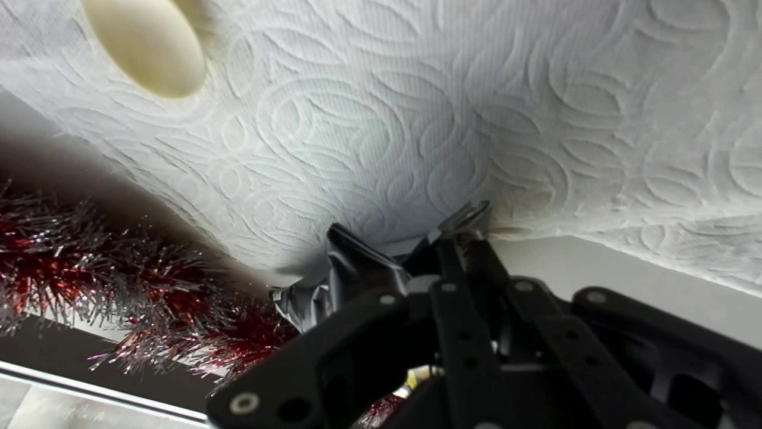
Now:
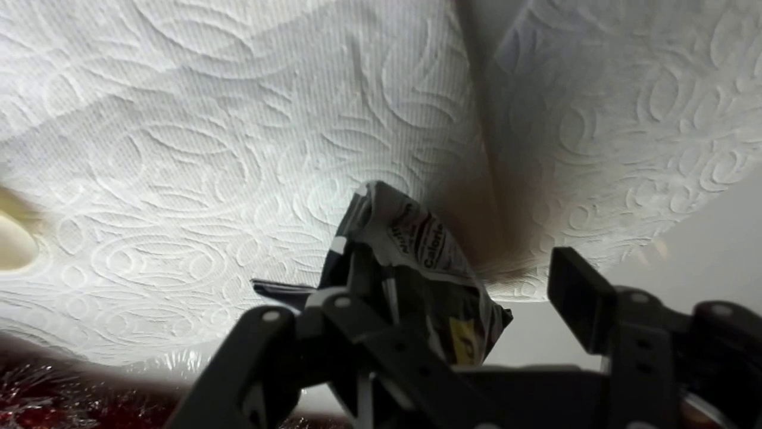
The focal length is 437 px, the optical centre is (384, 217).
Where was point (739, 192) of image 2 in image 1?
out of view
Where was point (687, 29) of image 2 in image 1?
out of view
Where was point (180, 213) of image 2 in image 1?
[376, 44]
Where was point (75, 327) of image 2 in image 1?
[223, 208]
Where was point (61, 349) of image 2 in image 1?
[206, 233]
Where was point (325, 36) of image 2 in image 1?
out of view
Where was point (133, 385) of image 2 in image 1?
[264, 295]
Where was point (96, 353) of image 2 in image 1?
[238, 246]
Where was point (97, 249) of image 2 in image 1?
[267, 94]
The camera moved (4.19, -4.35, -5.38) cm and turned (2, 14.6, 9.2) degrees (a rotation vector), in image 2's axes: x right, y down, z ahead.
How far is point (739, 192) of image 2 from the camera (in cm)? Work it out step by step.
Match in image 1: out of view, so can't triangulate
Depth ≈ 24.9 cm
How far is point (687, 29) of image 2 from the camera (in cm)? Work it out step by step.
Match in image 1: out of view, so can't triangulate
Depth ≈ 15.5 cm
